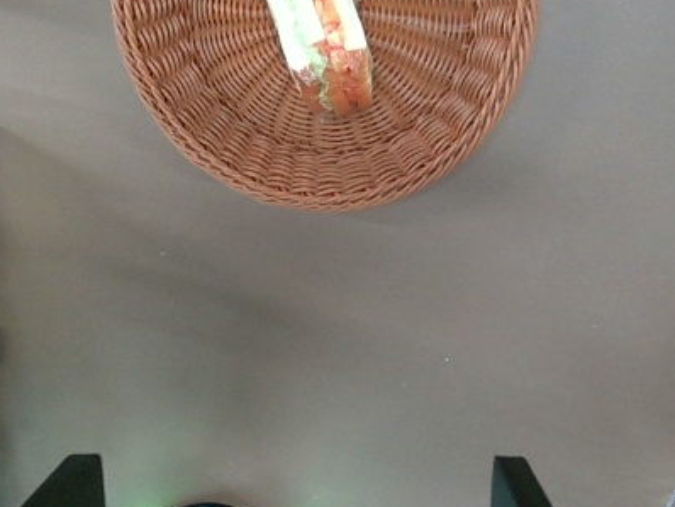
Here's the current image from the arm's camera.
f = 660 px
- Say the depth of the sandwich at column 309, row 2. Report lengths in inches. Answer in a sentence.
- Judging by eye, the sandwich at column 309, row 2 is 15.8 inches from the camera.
- distance camera the basket at column 448, row 94
Report lengths in inches. Answer in a sentence.
- The z-distance from the camera to the basket at column 448, row 94 is 19.6 inches.
- So how far away from us is point column 387, row 163 in this picture, in inches? Answer in a sentence.
- Point column 387, row 163 appears at a camera distance of 19.9 inches.
- Give me the depth of point column 284, row 455. Report lengths in inches. Answer in a sentence.
- The distance from the camera to point column 284, row 455 is 26.3 inches.
- From this vantage point, how far off is point column 562, row 77, in inches? Answer in a sentence.
- Along the camera's viewing axis, point column 562, row 77 is 19.5 inches out.
- Calculate the distance from point column 626, row 392 to the sandwich at column 309, row 2. Report lengths in inches. Answer in a sentence.
- Going straight from point column 626, row 392 to the sandwich at column 309, row 2 covers 17.3 inches.
- Looking at this photo, is point column 262, row 41 or point column 238, row 428 farther from where the picture was taken? Answer in a sentence.
- Of the two, point column 262, row 41 and point column 238, row 428, the farther is point column 238, row 428.
- Estimate the real-world distance between the basket at column 448, row 94 and point column 387, row 163. Report lengths in inches. Answer in a sentence.
- The distance from the basket at column 448, row 94 to point column 387, row 163 is 2.8 inches.
